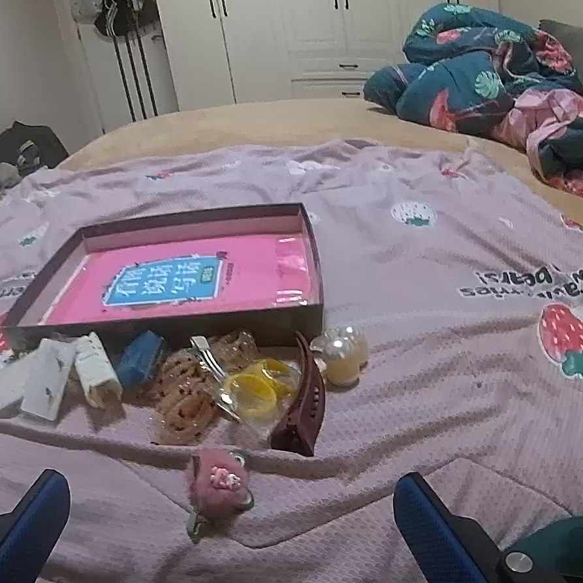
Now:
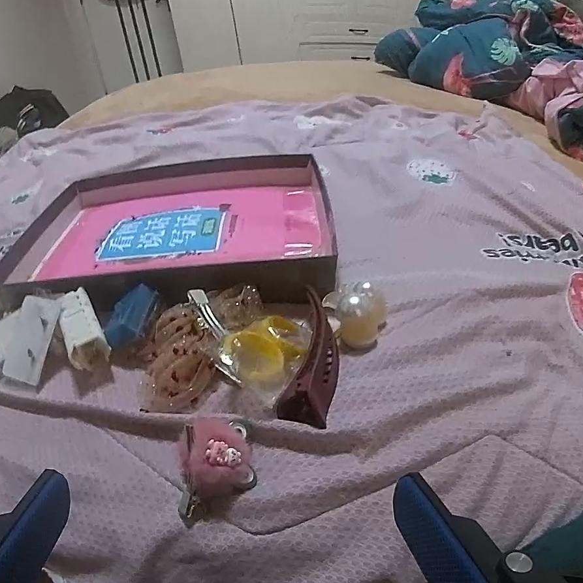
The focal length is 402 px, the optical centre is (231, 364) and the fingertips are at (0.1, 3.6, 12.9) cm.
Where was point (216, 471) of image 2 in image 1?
[219, 493]
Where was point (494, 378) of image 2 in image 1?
[465, 407]
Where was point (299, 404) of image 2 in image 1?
[290, 436]
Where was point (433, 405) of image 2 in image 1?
[408, 433]
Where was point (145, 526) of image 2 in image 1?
[157, 543]
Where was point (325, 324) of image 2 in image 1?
[312, 365]
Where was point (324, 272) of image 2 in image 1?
[312, 318]
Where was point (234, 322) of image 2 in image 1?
[232, 365]
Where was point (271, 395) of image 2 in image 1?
[266, 428]
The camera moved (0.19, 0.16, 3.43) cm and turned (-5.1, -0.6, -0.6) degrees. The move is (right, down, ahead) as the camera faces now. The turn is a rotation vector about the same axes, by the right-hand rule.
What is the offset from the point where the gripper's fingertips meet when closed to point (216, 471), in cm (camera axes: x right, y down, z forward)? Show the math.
Same point in image 1: (219, 493)
Lens distortion: too large to triangulate
Estimated depth ≈ 18.4 cm
Right of the camera = (x - centre x) * depth / focal length = (216 - 231) * 18.4 / 402 = -0.7 cm
Down from the camera = (y - centre y) * depth / focal length = (471 - 364) * 18.4 / 402 = 4.9 cm
Offset = (right, down, depth) - fingertips = (-0.7, 4.9, 18.4) - (0.1, 3.6, 12.9) = (-0.8, 1.3, 5.5) cm
Between the fingers? no
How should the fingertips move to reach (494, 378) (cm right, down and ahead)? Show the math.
Same point in image 1: (465, 407)
Lens distortion: too large to triangulate
Estimated depth ≈ 21.1 cm
Right of the camera ≈ 16.3 cm
Down from the camera ≈ 0.8 cm
Offset = (right, down, depth) - fingertips = (16.3, 0.8, 21.1) - (0.1, 3.6, 12.9) = (16.2, -2.8, 8.2) cm
Between the fingers? no
